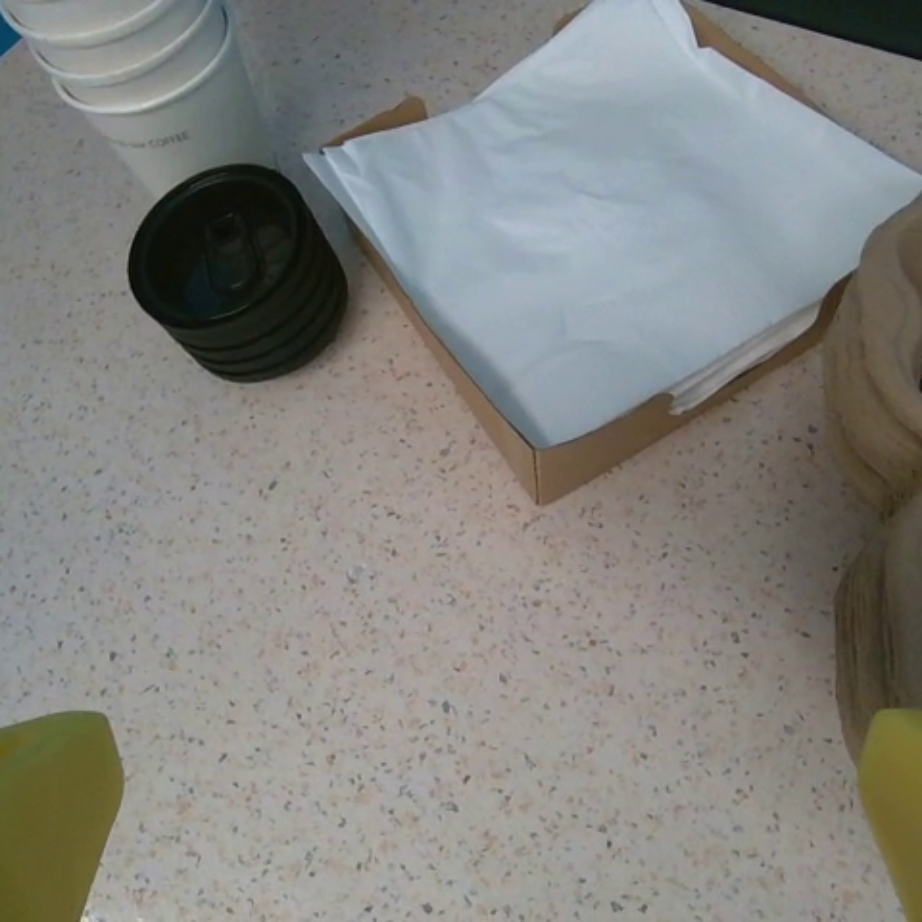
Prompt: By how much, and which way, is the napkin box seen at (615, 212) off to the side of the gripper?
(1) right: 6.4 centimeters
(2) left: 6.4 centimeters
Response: (1)

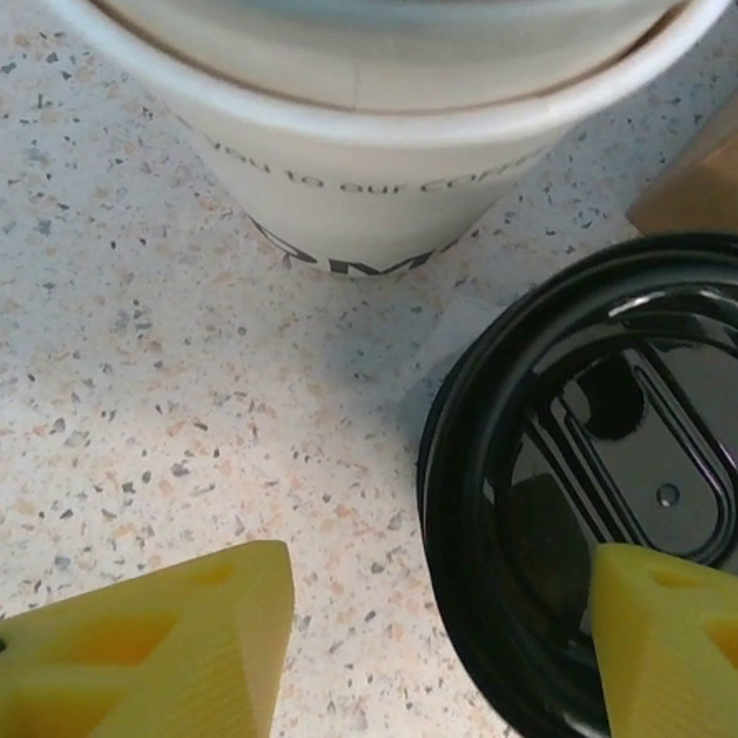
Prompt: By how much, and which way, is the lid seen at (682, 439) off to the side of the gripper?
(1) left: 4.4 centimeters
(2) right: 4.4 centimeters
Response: (2)

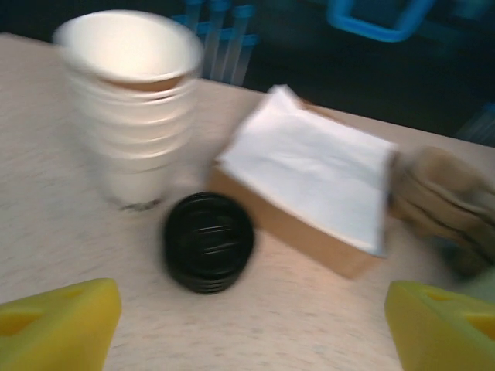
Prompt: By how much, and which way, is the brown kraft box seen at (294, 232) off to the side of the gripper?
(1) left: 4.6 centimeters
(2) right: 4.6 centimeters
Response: (2)

